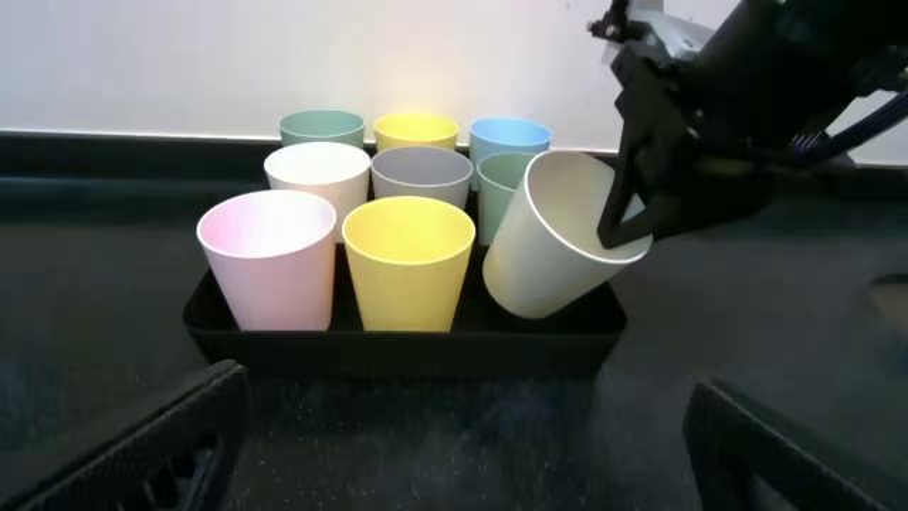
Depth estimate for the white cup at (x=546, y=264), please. 9 inches.
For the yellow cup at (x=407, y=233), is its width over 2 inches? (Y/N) Y.
